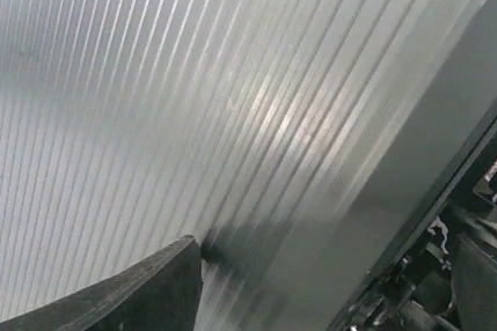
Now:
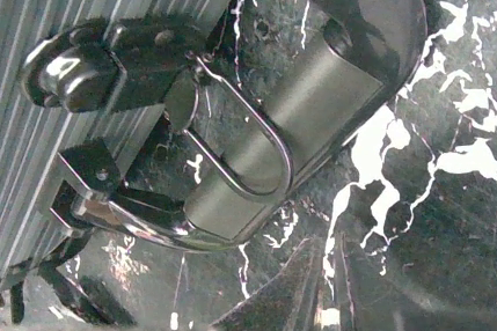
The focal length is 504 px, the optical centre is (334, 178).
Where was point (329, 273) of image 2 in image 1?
hidden
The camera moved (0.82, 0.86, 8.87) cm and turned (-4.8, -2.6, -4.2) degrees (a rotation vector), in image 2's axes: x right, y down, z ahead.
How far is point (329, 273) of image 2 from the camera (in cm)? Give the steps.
Same point in image 1: hidden, so can't triangulate
Estimated depth ≈ 18.3 cm
